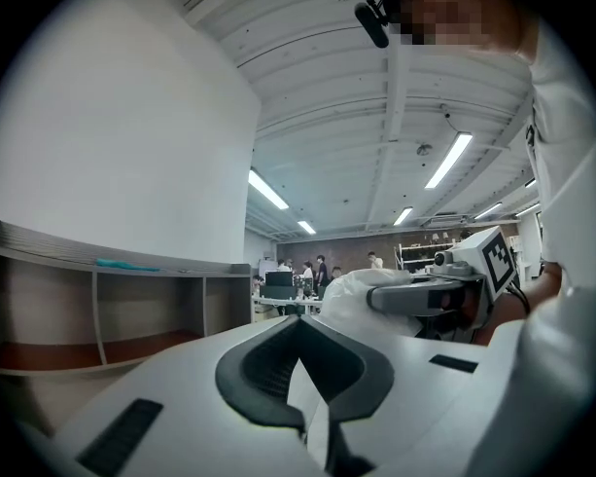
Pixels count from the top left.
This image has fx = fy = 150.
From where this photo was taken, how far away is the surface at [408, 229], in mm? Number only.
4342
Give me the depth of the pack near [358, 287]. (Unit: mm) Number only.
156
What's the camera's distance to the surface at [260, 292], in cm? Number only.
278.2
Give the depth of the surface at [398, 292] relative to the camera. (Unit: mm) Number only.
130
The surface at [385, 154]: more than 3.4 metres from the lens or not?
No
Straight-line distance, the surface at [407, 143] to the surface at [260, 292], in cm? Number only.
342.1
